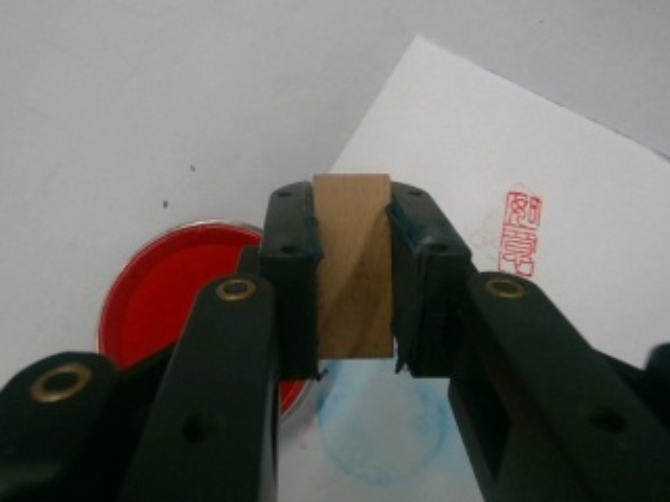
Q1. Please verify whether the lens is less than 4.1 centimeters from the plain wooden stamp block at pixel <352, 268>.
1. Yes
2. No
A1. 2

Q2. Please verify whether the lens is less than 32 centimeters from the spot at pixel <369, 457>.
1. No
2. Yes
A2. 2

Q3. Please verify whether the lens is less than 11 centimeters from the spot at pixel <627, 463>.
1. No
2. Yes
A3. 2

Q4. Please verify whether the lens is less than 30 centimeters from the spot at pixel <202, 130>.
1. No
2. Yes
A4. 2

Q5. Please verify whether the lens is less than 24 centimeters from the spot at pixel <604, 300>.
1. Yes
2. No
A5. 1

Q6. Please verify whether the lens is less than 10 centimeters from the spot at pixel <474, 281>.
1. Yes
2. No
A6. 1

